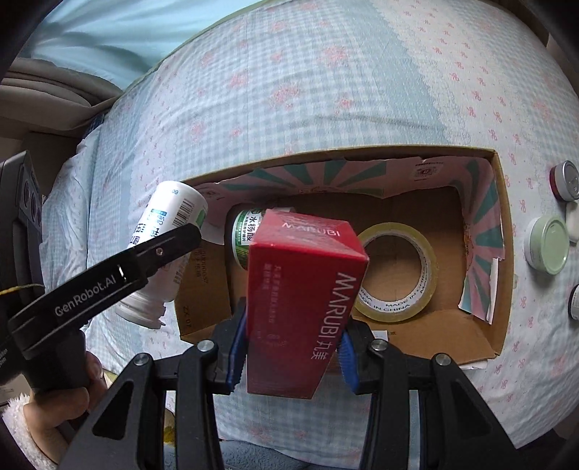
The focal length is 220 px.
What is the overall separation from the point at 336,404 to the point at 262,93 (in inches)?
17.98

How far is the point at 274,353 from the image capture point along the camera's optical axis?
92 millimetres

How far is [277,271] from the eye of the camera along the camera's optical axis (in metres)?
0.075

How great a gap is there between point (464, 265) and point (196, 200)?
0.873 feet

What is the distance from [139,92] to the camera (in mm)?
429

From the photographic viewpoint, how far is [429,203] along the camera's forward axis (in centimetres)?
20.1

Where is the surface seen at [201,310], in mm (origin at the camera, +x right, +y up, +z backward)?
(-104, -74, -239)

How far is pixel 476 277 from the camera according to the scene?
154 millimetres

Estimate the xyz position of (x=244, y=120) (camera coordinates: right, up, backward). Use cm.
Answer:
(-6.7, 18.9, -28.7)

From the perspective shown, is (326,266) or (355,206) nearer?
(326,266)

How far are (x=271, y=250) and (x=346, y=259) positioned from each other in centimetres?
2.5

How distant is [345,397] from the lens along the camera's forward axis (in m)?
0.233

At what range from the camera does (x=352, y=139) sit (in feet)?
0.762

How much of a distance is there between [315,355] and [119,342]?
26.42 inches

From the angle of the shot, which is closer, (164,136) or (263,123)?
(263,123)

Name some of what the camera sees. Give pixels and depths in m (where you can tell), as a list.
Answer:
- yellow tape roll (394,274): 0.221 m
- green-lidded jar (548,244)
- green-labelled bottle (245,231): 0.207 m
- red MARUBI carton (304,300): 0.079 m
- silver-topped jar (564,180)
- white bottle (170,206): 0.138 m

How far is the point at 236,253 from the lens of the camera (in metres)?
0.213

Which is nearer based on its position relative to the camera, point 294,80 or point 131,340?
point 294,80
